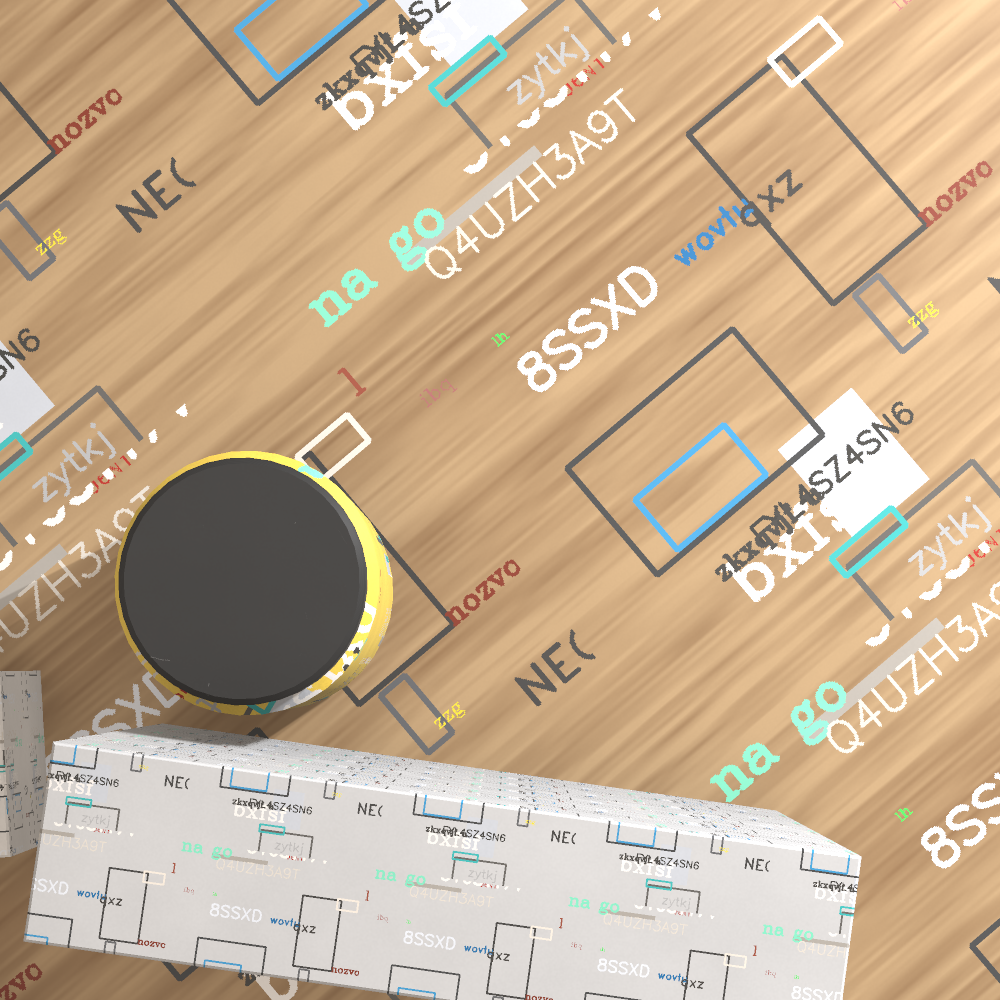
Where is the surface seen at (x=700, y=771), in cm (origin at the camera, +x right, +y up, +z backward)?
(7.3, -9.9, -113.7)

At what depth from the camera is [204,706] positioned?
100.9cm

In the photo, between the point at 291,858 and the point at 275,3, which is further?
the point at 275,3

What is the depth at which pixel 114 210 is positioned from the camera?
1149mm

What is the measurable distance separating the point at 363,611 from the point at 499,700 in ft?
0.490

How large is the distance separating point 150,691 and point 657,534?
19.4 cm

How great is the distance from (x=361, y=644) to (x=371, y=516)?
0.139m

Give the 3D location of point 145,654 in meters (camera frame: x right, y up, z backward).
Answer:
(-0.112, -0.049, -0.991)

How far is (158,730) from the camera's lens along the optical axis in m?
1.062

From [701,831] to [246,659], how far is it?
0.183 meters

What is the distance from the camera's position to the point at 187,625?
0.991 meters

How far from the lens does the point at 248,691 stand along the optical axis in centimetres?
99.0

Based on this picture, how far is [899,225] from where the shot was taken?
1148 mm

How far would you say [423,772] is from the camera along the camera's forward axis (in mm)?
1022

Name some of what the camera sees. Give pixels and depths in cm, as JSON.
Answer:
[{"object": "jar", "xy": [252, 584], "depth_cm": 99.1}]

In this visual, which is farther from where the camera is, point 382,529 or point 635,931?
point 382,529

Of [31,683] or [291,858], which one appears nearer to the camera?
[291,858]

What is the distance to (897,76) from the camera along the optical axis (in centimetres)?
115.1
